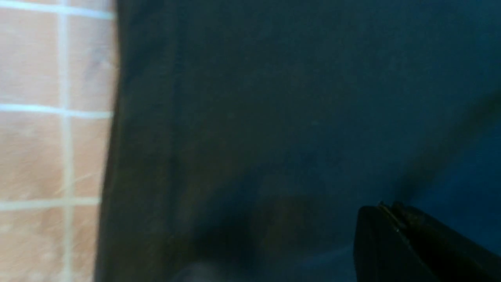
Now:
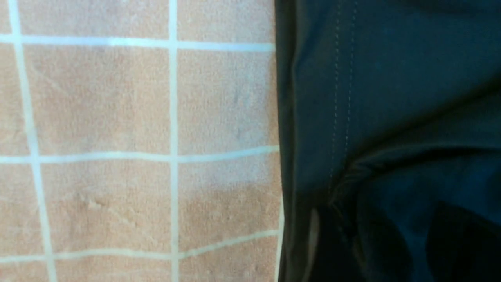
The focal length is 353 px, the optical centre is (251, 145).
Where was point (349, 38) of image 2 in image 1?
out of view
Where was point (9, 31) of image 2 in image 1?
out of view
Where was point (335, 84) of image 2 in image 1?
out of view
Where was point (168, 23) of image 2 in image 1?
out of view
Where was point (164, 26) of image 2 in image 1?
out of view
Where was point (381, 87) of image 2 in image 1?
out of view
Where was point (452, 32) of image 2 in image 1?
out of view
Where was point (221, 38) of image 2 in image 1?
out of view
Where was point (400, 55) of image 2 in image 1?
out of view
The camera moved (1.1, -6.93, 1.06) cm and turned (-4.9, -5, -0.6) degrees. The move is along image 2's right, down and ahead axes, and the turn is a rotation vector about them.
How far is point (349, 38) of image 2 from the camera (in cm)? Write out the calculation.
Match in image 1: out of view, so can't triangulate
Estimated depth ≈ 13.0 cm
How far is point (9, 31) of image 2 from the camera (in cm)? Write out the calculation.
Match in image 1: out of view, so can't triangulate
Estimated depth ≈ 11.2 cm
